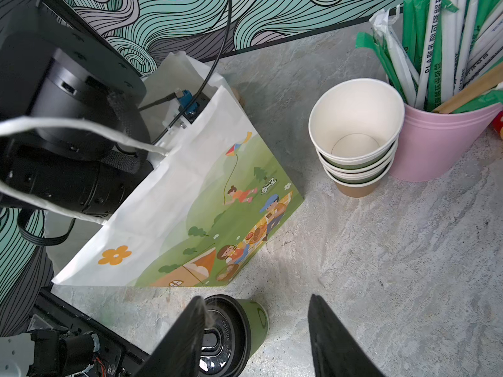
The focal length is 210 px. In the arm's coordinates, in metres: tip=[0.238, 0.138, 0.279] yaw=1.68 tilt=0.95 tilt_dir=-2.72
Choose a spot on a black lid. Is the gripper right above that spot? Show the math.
Black lid: pixel (226, 339)
Where the gripper would land: (324, 291)
Gap right in the image ≈ -0.103 m
Gap up in the image ≈ -0.045 m
Image right, in the arm's axes = (cos(yaw), sin(yaw)) = (cos(1.68), sin(1.68)) = (-0.109, 0.994)
Image up, in the arm's axes = (-sin(yaw), cos(yaw)) = (-0.994, -0.109)
Move = gap right × image right + gap up × image up = -0.103 × (-0.109, 0.994) + (-0.045) × (-0.994, -0.109) = (0.056, -0.097) m
Goal = tip + move = (0.238, 0.138) + (0.056, -0.097) = (0.294, 0.041) m
Length of the move = √(0.056² + (-0.097)²) = 0.112 m
Lined up (within 0.02 m)? 0.112 ≥ 0.02, so no
